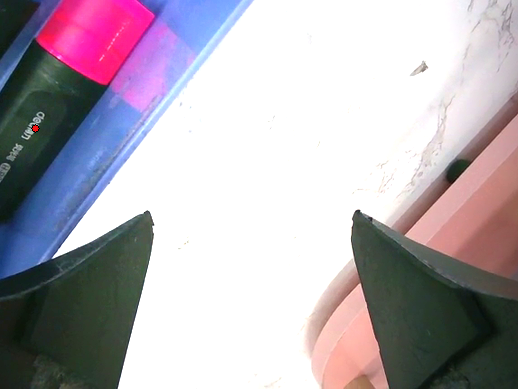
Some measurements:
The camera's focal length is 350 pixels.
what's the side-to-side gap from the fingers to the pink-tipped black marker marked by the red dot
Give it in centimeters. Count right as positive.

-7.8

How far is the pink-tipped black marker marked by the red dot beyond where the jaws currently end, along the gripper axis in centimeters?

1.5

